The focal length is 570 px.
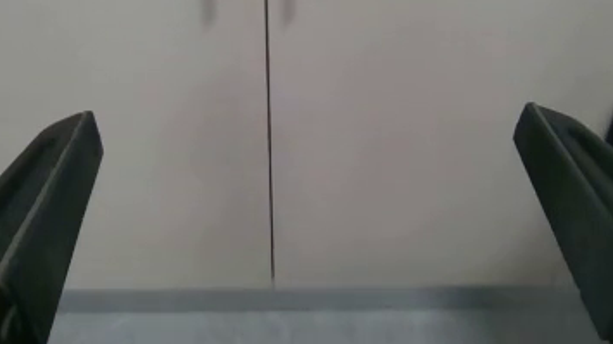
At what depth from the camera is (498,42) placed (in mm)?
609

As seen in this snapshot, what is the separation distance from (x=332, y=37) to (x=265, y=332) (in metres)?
0.529

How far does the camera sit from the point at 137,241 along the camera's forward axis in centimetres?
76.0

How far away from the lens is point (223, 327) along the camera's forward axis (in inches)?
36.35

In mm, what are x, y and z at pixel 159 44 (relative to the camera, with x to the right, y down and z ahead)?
(-156, -135, 582)

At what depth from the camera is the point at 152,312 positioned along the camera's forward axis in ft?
3.068

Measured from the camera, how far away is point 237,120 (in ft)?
2.127

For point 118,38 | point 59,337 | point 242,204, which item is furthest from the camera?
point 59,337

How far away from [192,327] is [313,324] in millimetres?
197

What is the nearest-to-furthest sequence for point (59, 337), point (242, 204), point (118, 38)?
point (118, 38) < point (242, 204) < point (59, 337)

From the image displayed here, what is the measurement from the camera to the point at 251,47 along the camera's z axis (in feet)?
1.944

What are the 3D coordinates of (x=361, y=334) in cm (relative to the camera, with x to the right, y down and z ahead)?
(8.5, 26.0, 92.3)

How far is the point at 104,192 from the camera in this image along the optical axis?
700 millimetres

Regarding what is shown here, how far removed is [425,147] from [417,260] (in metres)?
0.199

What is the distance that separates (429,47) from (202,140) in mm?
277

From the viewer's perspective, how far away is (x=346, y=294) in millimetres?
950

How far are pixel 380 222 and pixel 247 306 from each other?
309mm

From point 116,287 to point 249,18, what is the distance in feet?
1.515

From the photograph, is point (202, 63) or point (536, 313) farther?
point (536, 313)

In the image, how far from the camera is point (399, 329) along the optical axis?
3.059 feet

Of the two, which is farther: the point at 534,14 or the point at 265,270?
the point at 265,270

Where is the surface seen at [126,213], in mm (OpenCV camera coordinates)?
(-237, 54, 727)
